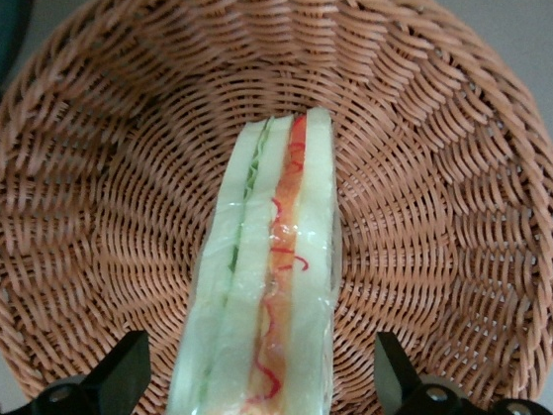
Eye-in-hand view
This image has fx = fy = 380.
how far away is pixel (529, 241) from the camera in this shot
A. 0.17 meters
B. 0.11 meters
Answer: A
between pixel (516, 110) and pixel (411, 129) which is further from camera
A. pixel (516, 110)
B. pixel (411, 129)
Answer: B
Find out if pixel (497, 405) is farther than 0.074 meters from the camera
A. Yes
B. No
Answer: A
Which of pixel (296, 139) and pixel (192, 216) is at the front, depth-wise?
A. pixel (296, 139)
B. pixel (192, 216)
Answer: A
